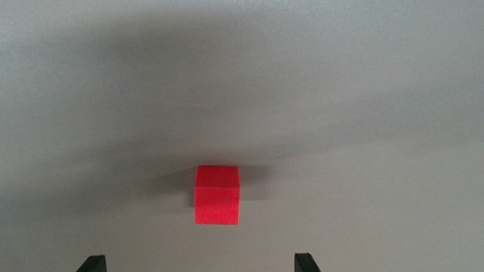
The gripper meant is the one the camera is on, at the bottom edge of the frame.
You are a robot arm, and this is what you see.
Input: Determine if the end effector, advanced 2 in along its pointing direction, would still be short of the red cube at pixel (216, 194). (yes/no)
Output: yes
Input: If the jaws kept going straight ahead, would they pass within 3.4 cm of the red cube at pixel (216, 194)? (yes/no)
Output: yes
